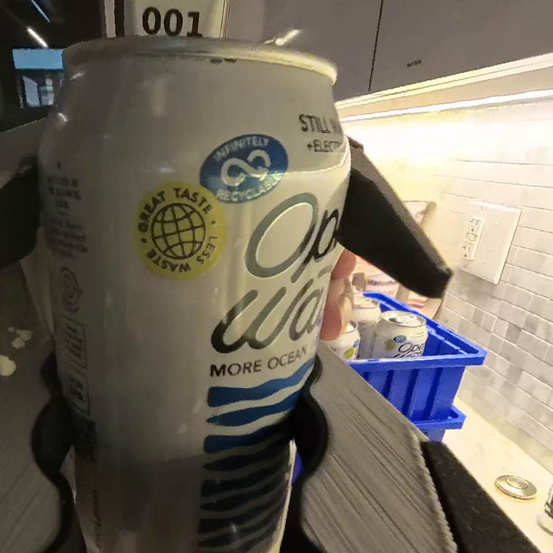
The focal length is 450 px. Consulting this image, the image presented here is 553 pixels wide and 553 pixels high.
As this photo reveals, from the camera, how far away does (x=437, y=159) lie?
1029 millimetres

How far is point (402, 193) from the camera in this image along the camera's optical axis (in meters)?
1.14

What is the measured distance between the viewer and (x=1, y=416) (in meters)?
0.08

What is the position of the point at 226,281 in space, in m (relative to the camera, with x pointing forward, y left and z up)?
(0.081, 0.010, -0.002)

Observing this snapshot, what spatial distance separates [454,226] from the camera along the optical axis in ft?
3.15

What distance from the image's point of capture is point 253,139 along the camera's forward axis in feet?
0.26

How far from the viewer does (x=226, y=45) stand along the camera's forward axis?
0.08 m

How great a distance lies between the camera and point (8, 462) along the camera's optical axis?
0.07 m

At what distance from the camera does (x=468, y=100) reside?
2.785 feet

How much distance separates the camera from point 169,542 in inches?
3.56

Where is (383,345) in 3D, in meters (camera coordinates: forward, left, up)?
(0.620, -0.131, -0.098)

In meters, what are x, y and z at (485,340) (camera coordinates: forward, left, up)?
(0.846, -0.342, -0.124)
